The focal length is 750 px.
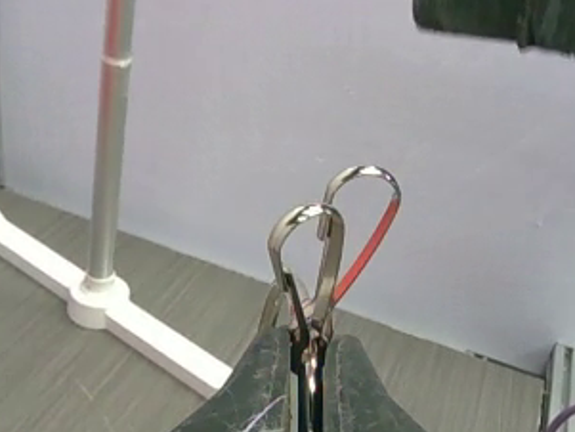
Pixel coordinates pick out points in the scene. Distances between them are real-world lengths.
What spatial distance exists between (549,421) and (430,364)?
12.6cm

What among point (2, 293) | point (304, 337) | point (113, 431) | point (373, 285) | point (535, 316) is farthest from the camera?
point (373, 285)

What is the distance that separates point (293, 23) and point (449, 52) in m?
0.16

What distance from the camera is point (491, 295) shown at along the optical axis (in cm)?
80.4

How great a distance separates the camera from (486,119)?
0.73 m

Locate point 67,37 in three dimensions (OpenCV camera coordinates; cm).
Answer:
(-24.5, -19.9, 85.8)

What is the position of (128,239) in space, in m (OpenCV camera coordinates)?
(-0.178, 0.028, 0.852)

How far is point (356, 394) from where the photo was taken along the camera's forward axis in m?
0.10

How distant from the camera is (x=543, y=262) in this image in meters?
0.77

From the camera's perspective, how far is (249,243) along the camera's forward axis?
2.913 ft

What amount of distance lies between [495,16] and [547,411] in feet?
2.10

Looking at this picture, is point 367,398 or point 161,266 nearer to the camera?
point 367,398

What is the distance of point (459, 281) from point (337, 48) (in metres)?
0.28

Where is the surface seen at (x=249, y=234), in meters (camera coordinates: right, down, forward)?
(-0.044, 0.022, 0.881)

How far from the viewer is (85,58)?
2.831 ft

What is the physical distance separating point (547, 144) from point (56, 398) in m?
0.51

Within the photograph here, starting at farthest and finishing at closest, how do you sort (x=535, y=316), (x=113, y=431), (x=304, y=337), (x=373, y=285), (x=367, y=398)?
1. (x=373, y=285)
2. (x=535, y=316)
3. (x=113, y=431)
4. (x=304, y=337)
5. (x=367, y=398)

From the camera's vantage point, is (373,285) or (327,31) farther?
(373,285)

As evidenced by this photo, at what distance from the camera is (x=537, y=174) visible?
733 millimetres

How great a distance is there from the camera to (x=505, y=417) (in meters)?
0.70

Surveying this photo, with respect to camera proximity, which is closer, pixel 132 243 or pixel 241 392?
pixel 241 392

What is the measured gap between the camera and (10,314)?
71.0 centimetres

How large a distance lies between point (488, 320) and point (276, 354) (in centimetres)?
73.4
